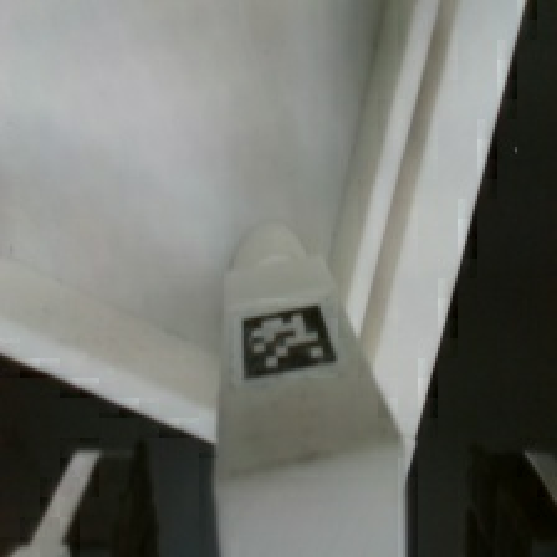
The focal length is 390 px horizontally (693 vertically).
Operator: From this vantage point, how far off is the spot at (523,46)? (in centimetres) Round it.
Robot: About 15 centimetres.
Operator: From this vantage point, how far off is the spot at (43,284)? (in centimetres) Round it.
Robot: About 14 centimetres.
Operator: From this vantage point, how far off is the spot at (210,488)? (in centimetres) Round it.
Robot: About 16 centimetres.
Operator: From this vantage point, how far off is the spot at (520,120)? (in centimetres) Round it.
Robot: About 15 centimetres.
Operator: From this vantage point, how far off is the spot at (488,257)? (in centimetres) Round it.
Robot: About 16 centimetres.
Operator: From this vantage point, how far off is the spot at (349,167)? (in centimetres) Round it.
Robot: About 14 centimetres.
